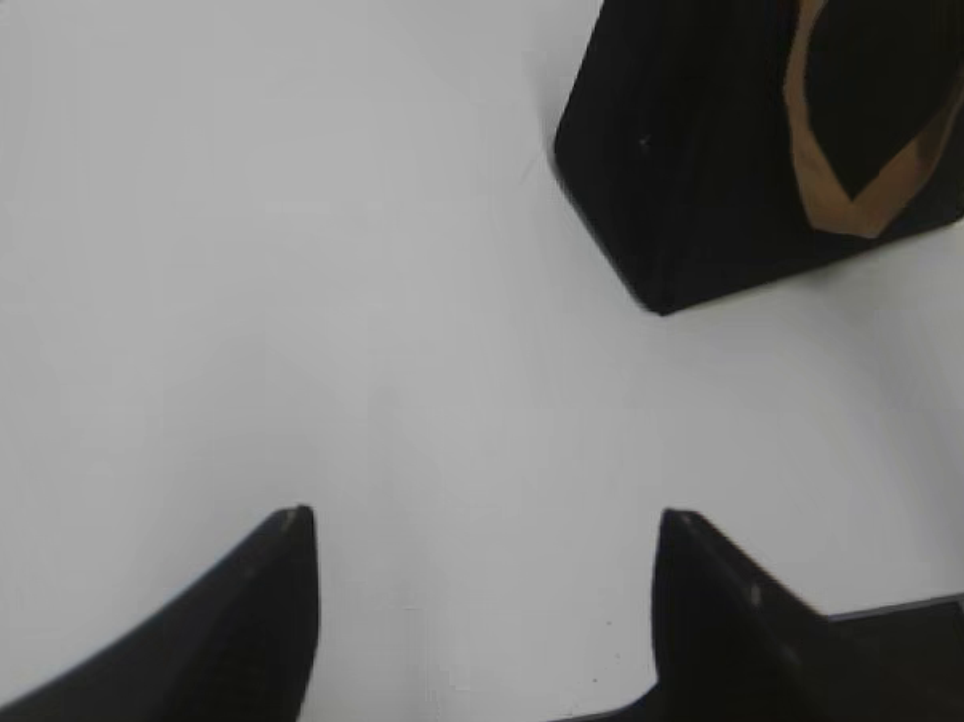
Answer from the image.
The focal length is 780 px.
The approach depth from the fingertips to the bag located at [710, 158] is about 31.9 centimetres.
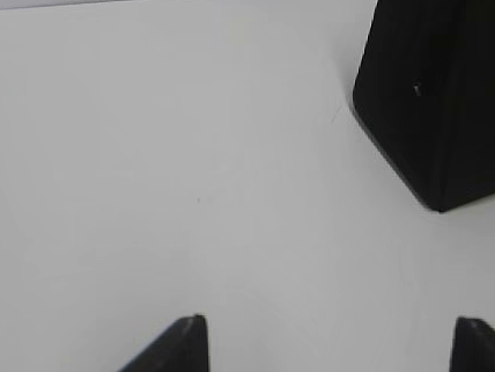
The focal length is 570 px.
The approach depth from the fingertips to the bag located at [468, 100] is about 30.7 centimetres.
